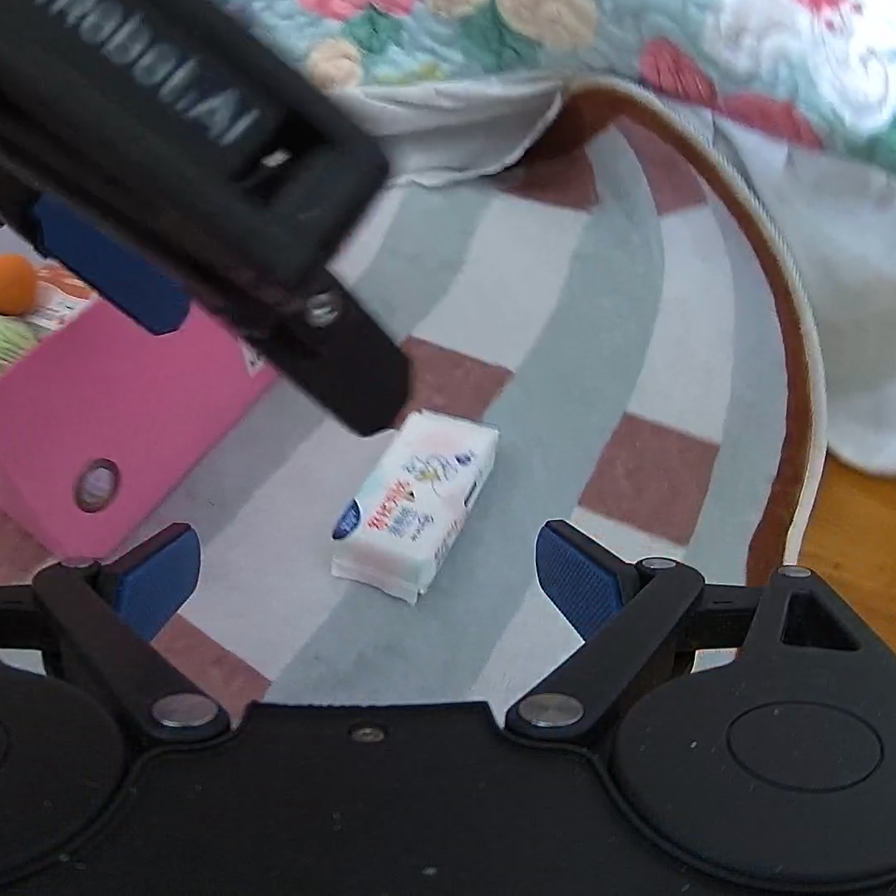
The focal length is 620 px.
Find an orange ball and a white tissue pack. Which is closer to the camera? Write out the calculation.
Orange ball: at (7, 281), depth ≈ 33.3 cm
White tissue pack: at (396, 533), depth ≈ 24.1 cm
Depths: 24.1 < 33.3
Answer: white tissue pack
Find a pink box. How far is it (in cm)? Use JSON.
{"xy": [110, 402], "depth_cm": 24.5}
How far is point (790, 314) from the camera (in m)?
0.247
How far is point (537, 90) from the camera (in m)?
0.346
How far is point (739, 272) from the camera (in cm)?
27.7
